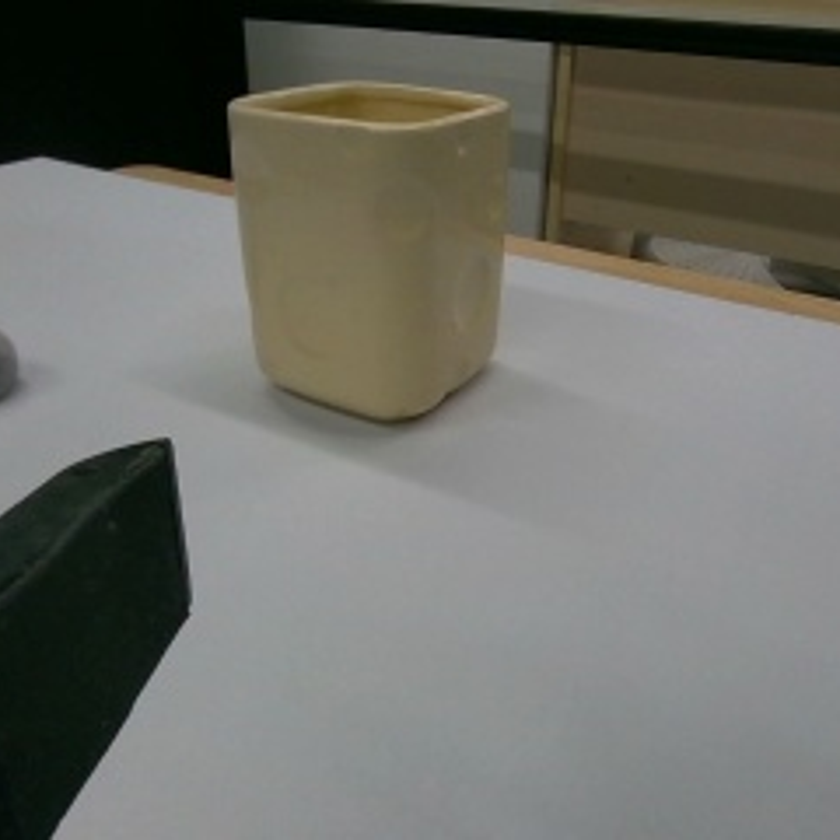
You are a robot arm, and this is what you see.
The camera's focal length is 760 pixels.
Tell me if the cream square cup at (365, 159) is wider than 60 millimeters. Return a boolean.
true
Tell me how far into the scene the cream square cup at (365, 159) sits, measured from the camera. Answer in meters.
~0.232 meters
